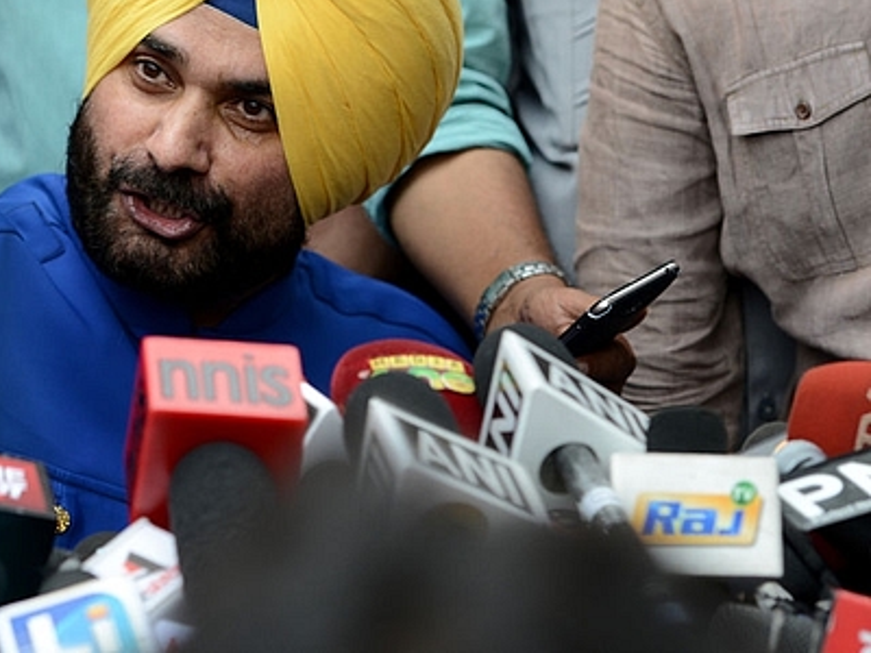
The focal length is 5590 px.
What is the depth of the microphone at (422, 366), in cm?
355.5
